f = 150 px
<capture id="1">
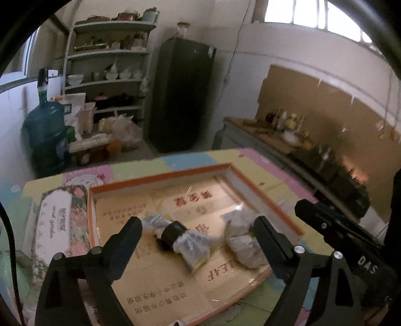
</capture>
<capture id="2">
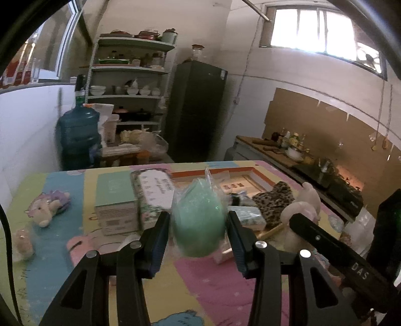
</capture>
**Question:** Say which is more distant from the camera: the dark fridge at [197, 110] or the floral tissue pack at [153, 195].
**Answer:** dark fridge

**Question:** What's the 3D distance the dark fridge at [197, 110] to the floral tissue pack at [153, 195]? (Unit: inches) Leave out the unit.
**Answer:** 72.1

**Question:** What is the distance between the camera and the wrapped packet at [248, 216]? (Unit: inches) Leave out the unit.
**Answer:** 10.8

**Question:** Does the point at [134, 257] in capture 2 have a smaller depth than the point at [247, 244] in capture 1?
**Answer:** Yes.

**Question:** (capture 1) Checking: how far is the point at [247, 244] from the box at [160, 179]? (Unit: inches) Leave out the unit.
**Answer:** 7.1

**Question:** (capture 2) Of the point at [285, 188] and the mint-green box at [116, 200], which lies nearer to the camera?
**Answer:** mint-green box at [116, 200]

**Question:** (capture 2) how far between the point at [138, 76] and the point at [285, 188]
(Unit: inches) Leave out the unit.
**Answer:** 83.1

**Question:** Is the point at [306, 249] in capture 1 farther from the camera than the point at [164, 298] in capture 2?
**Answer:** Yes.

